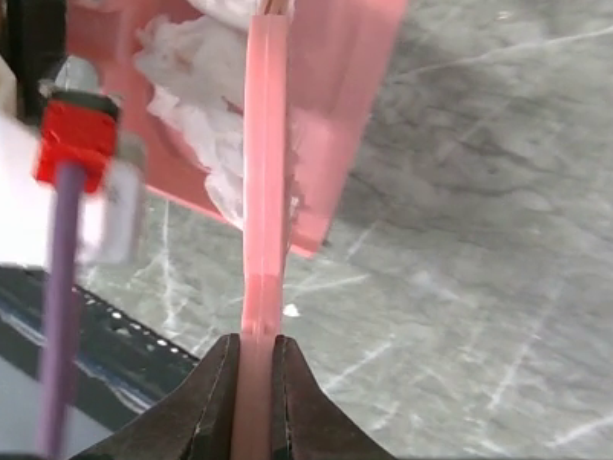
<question>Based on this photo, what's the distance between the pan near column 352, row 19 and the scraps near column 191, row 74? [centimeters]</question>
<answer>About 8.8 cm.</answer>
<question>Based on this photo, what's the distance between the surface at column 16, row 320 and the surface at column 361, row 8? [centimeters]</question>
<answer>About 35.5 cm.</answer>
<question>Based on this photo, what's the distance between the surface at column 370, row 344 and the surface at column 402, row 188? [centimeters]</question>
<answer>About 9.1 cm.</answer>
<question>Based on this photo, what's the distance between the surface at column 187, row 385 and the surface at column 360, row 208? [centimeters]</question>
<answer>About 20.0 cm.</answer>
<question>From this vantage point, how far off is the surface at column 360, row 208? [centimeters]</question>
<answer>It's 29.6 cm away.</answer>
<question>From where this photo was taken, how far away is the scraps near column 191, row 74? [centimeters]</question>
<answer>I'd estimate 30.3 cm.</answer>
<question>The surface at column 370, row 344 — depth? [centimeters]</question>
<answer>Approximately 32.3 cm.</answer>
<question>How far into the scene is the pan near column 352, row 19, counting from the camera? [centimeters]</question>
<answer>Somewhere near 26.2 cm.</answer>
